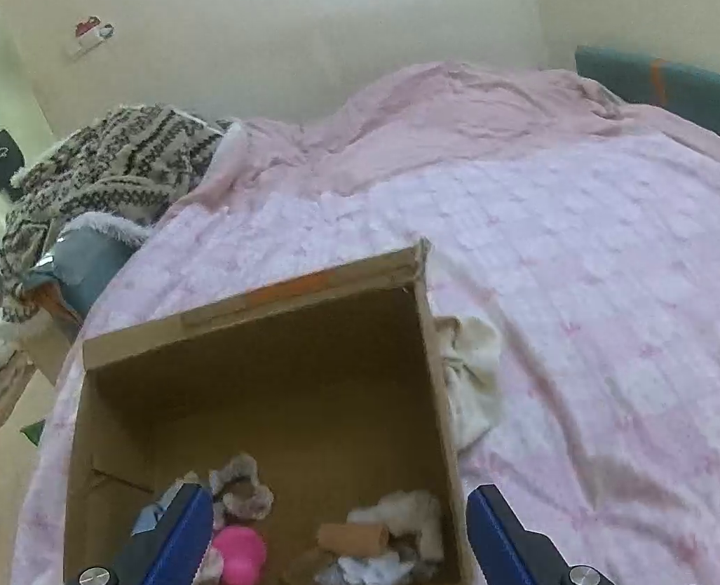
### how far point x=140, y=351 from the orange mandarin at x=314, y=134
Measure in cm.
I don't see an orange mandarin.

